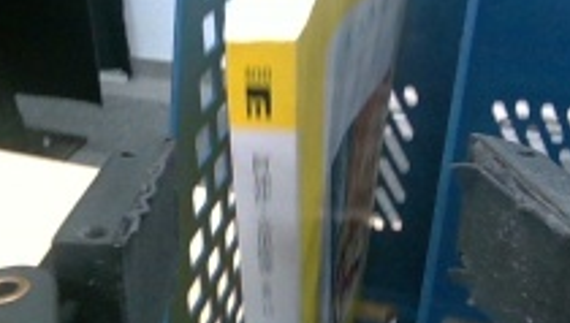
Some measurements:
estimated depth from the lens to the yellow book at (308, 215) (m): 0.144
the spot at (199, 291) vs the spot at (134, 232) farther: spot at (199, 291)
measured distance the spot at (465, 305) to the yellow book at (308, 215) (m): 0.219
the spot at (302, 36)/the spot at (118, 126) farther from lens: spot at (118, 126)
